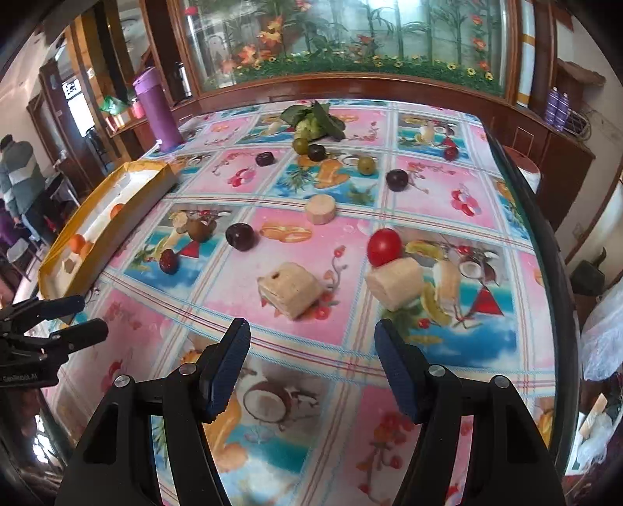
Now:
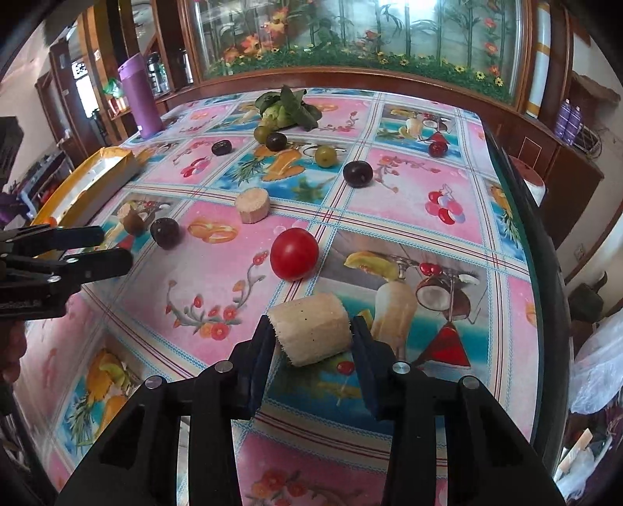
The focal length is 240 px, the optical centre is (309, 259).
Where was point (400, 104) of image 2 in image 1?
[412, 113]
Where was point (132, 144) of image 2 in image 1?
[153, 158]
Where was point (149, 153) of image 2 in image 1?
[178, 165]
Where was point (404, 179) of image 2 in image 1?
[430, 181]
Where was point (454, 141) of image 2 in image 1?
[461, 144]
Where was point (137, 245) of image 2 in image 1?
[205, 251]
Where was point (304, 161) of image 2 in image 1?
[346, 170]
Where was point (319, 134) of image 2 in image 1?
[349, 144]
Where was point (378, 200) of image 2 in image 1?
[416, 200]
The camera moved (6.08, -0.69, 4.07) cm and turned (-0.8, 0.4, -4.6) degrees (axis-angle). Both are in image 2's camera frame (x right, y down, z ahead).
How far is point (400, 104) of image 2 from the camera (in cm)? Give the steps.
Same point in image 1: (412, 113)
Lens distortion: too large to triangulate
Depth ≈ 31.9 cm
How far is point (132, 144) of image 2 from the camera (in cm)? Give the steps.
Same point in image 1: (153, 158)
Lens distortion: too large to triangulate
Depth ≈ 42.0 cm
